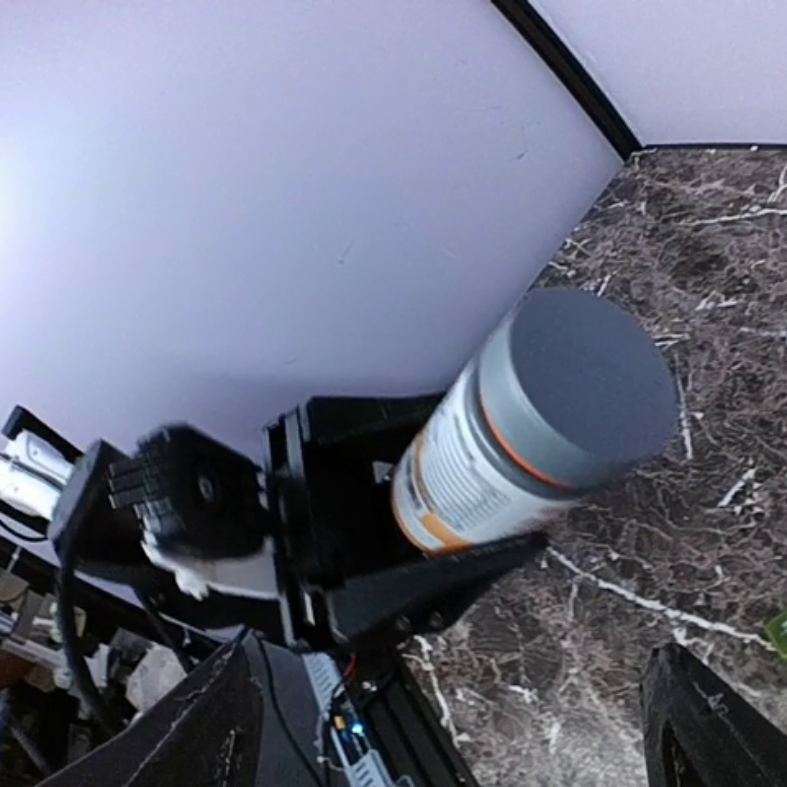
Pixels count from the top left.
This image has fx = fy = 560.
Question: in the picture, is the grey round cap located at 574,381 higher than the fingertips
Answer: yes

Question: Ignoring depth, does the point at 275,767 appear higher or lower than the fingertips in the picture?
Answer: lower

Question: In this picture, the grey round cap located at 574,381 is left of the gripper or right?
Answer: right

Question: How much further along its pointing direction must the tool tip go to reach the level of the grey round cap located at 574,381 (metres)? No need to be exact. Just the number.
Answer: 0.06

